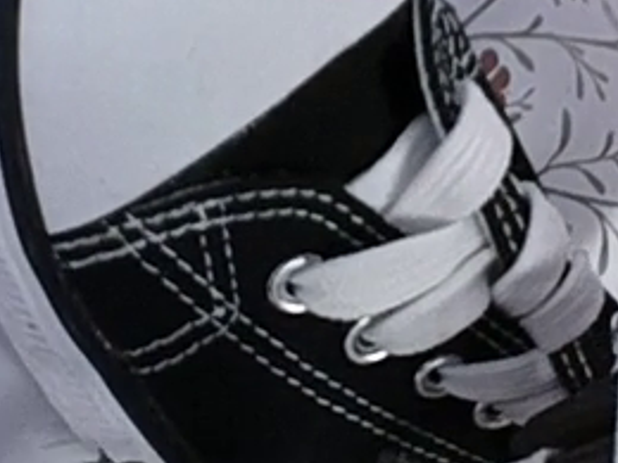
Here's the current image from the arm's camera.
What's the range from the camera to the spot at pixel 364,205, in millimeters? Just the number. 115
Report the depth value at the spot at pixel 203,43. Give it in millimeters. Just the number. 102
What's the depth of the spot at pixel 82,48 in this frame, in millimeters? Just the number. 98
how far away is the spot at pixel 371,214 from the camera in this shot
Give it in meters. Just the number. 0.115
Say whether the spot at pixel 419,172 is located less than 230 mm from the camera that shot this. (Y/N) Y.
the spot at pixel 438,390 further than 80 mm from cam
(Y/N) Y.
